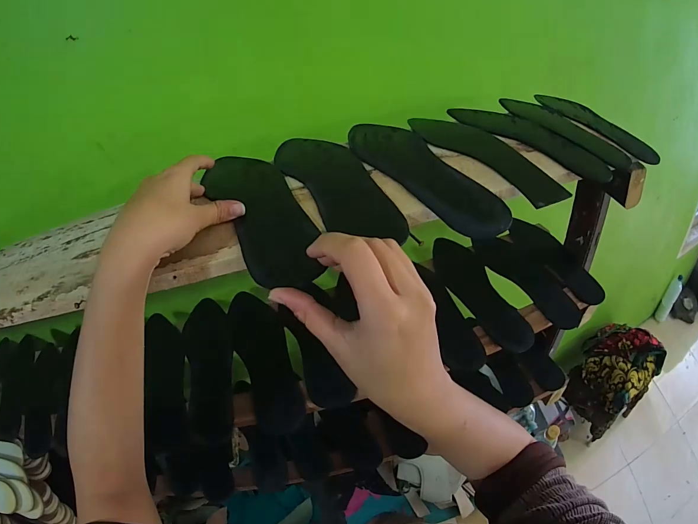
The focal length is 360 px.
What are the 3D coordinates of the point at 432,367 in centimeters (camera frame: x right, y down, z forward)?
(5.1, 6.3, 20.9)

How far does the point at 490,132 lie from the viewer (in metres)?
0.375

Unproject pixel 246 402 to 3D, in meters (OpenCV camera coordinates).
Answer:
(-0.120, 0.172, 0.406)

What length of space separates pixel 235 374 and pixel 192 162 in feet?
0.918

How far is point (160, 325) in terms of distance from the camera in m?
0.508

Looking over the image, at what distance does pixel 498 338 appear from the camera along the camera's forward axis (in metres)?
0.440

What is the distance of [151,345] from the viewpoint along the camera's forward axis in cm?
46.8

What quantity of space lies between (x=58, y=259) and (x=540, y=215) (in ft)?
2.372

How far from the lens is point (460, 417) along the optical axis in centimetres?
24.0

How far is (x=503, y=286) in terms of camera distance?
50.8 centimetres

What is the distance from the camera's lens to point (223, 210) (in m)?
0.280

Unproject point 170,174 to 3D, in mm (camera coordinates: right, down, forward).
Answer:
(-130, -64, 239)

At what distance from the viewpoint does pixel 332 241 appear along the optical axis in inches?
7.91

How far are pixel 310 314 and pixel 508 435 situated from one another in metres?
0.233

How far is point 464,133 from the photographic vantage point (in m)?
0.379
